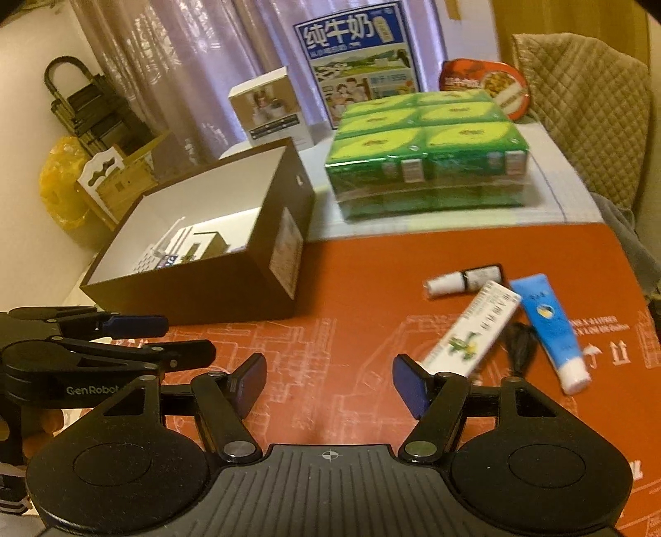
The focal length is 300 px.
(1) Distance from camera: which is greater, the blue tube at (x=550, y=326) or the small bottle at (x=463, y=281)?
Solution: the small bottle
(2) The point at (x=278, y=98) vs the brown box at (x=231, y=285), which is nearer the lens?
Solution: the brown box at (x=231, y=285)
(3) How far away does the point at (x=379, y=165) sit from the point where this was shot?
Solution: 360 mm
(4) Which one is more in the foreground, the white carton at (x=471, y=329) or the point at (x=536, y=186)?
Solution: the white carton at (x=471, y=329)
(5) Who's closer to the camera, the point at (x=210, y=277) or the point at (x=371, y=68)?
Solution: the point at (x=210, y=277)
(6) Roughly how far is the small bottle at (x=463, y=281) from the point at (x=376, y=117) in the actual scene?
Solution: 301 mm
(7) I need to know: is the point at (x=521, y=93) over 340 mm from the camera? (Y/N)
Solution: Y
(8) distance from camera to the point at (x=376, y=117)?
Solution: 436 mm
